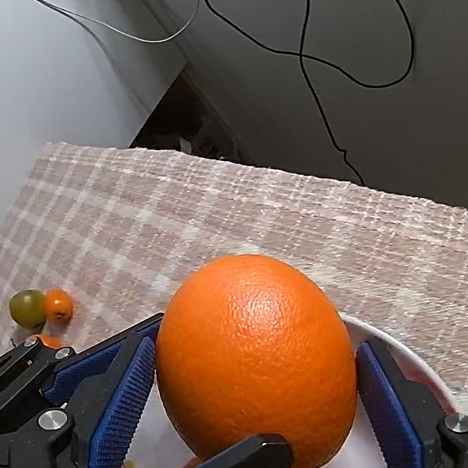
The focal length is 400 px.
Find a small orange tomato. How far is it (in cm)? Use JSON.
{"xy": [57, 302], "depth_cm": 27.7}
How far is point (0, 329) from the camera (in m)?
0.325
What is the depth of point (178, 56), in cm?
61.4
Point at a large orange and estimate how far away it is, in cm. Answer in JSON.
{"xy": [253, 348], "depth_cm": 10.0}
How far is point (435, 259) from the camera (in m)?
0.184
